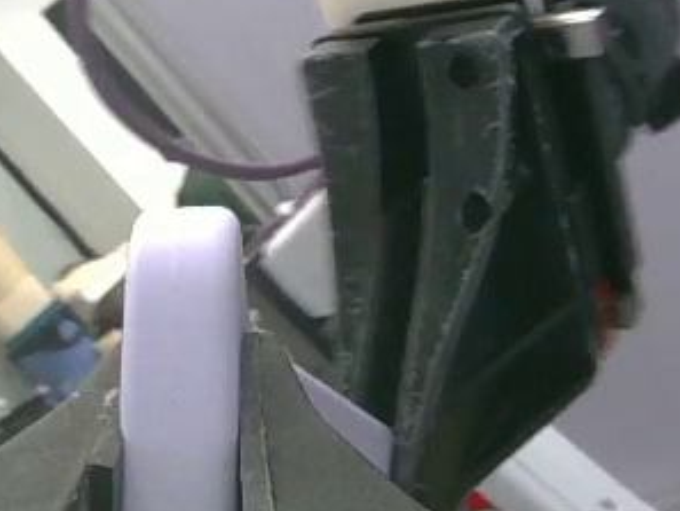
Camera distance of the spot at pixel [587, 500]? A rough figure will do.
60 cm

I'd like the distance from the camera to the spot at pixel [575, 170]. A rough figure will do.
26 cm

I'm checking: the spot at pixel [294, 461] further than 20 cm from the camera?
no

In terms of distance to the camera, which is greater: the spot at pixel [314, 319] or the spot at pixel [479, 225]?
the spot at pixel [314, 319]

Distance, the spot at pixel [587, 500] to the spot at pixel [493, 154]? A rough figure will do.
42 cm

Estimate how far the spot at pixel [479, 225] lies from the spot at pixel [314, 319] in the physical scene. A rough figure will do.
34 cm

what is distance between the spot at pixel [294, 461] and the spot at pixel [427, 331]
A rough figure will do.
15 cm

